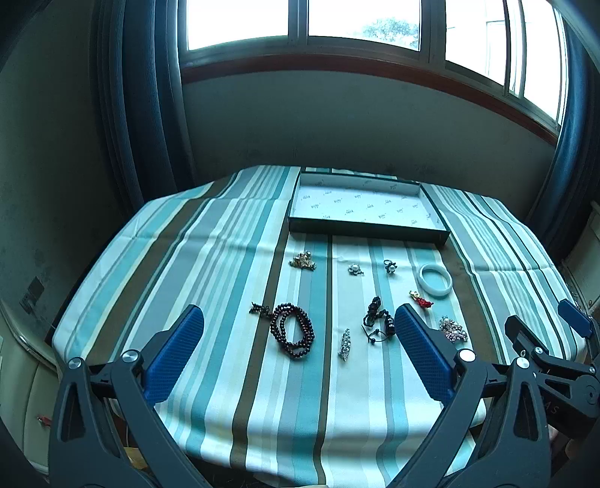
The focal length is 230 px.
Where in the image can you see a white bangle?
(435, 280)

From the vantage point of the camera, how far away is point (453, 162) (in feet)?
2.769

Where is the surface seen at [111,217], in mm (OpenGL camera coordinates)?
(-1236, 169, -1139)

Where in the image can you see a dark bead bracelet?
(293, 330)

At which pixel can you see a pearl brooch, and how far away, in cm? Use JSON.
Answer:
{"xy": [453, 329], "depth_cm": 27.0}

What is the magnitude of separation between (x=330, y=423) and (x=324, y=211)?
41.1 centimetres

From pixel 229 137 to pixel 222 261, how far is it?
2.378 ft

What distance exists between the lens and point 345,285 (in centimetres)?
35.3

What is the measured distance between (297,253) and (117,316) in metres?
0.340

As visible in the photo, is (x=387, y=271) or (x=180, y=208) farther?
(x=180, y=208)

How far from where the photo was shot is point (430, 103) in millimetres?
696

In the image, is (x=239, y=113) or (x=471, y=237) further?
(x=239, y=113)

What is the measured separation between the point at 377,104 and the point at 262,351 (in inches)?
35.50

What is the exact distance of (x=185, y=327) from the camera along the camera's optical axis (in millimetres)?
92

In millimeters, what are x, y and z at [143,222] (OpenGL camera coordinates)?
(-384, 52, -473)

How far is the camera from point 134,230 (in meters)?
0.449

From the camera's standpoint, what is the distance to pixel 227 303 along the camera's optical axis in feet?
1.061

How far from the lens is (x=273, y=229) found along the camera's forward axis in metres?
0.458

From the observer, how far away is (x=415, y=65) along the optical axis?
64.0 centimetres

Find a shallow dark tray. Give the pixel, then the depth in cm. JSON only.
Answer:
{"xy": [369, 234], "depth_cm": 43.1}

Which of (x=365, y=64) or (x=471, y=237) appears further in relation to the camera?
(x=365, y=64)
